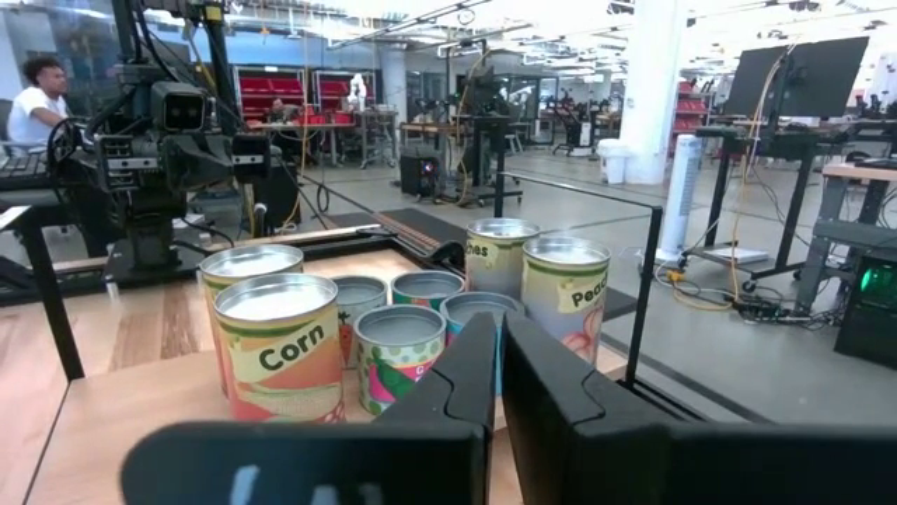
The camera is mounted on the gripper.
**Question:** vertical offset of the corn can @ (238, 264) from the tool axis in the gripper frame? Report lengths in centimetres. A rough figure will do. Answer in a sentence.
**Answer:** For the arm to point straight at the corn can @ (238, 264), its up/down shift in the gripper frame is 6 centimetres down.

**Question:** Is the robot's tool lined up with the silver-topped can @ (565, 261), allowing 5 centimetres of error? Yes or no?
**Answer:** no

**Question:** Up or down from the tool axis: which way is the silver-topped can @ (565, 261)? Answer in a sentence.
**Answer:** For pointing at the silver-topped can @ (565, 261), the required vertical shift in the gripper's own frame is down.

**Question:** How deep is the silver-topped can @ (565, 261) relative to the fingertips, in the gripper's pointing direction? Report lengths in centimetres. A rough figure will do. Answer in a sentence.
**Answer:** In the gripper's forward direction, the gap from the tips to the silver-topped can @ (565, 261) measures 22 centimetres.

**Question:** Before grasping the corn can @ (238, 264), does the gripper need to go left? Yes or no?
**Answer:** yes

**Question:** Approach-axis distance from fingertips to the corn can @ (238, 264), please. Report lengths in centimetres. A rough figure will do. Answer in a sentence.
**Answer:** To be level with the corn can @ (238, 264), the gripper must still advance 20 centimetres.

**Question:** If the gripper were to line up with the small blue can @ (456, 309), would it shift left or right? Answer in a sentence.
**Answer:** In this image, the small blue can @ (456, 309) sits on the gripper's left.

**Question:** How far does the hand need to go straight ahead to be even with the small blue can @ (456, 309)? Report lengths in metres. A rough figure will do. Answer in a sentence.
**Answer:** The small blue can @ (456, 309) lies ahead of the gripper tips, along the gripper axis, by 0.23 metres.

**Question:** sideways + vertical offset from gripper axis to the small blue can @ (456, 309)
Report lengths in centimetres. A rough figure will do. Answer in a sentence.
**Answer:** The in-plane displacement from the gripper axis to the small blue can @ (456, 309) amounts to 1 centimetre to the left and 11 centimetres down.

